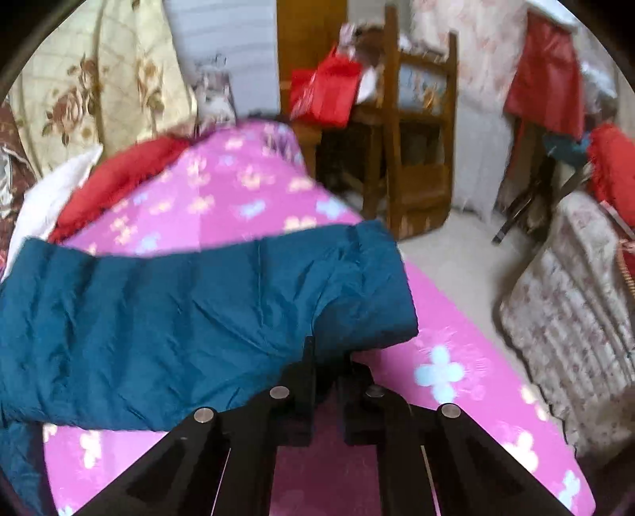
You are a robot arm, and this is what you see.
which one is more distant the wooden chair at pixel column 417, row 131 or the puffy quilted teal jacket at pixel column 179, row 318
wooden chair
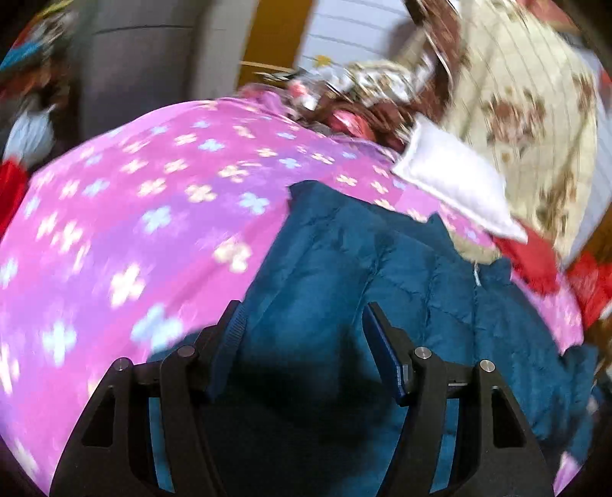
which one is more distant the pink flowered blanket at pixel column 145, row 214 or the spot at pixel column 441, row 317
pink flowered blanket at pixel column 145, row 214
